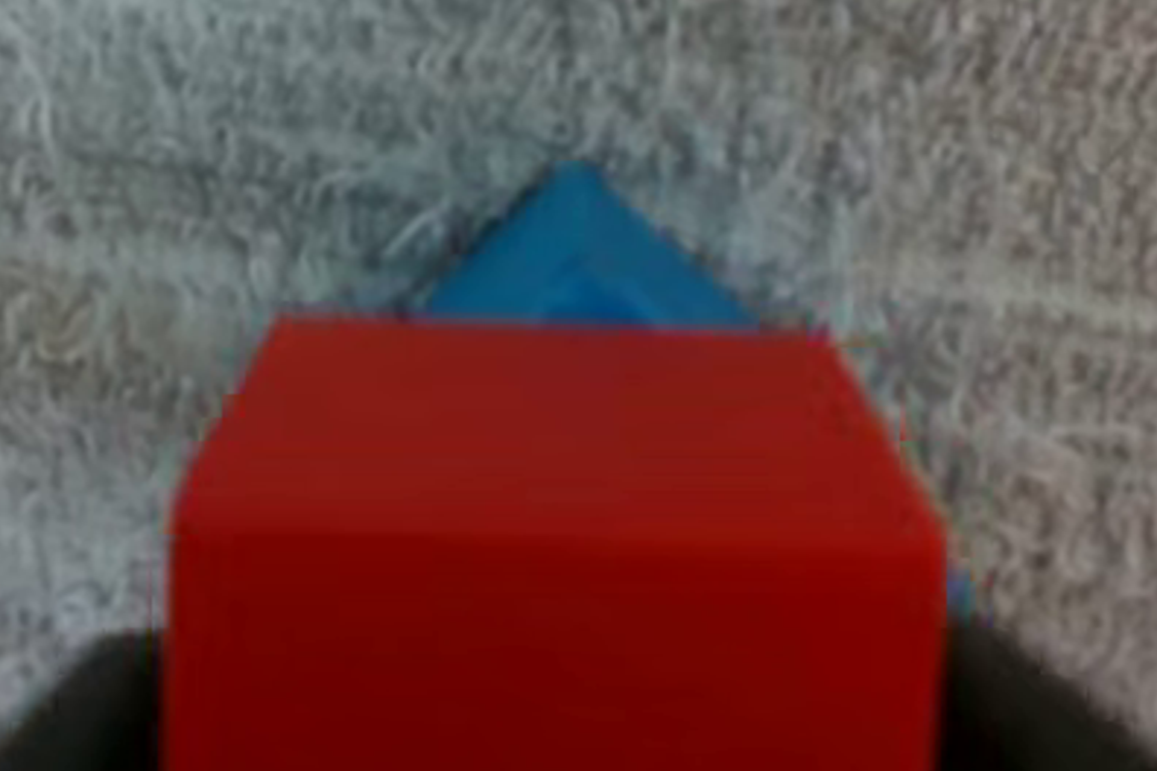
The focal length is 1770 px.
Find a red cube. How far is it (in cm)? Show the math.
Position in the image: (559, 614)
Endpoints: (170, 613), (945, 613)
Size in the image = 945 − 170 = 775 px
Physical size ≈ 3.8 cm
Distance = focal length × physical size / size in the image = 1770 × 3.8 / 775 = 8.7 cm
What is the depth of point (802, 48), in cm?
15.5
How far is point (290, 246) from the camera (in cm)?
16.2
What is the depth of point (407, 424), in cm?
10.0
